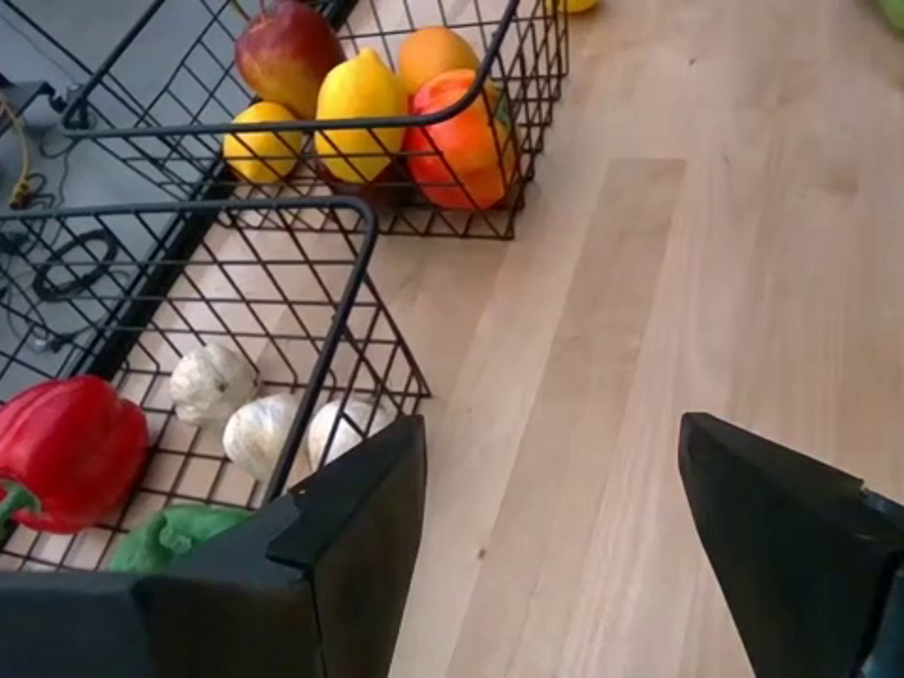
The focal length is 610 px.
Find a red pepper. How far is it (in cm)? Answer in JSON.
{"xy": [59, 452], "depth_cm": 31.6}
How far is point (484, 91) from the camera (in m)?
0.300
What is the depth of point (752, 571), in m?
0.082
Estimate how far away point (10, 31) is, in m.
2.894
